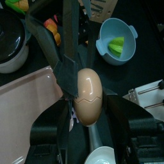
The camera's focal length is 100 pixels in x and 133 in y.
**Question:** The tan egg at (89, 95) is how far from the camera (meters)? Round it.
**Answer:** 0.10

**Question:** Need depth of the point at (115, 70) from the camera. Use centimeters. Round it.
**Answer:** 33

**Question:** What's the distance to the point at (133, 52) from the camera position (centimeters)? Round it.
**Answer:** 30

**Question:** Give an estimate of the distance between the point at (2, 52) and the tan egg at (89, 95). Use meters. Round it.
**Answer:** 0.22

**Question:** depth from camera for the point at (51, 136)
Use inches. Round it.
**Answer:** 3

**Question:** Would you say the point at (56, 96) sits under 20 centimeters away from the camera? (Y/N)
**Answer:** N

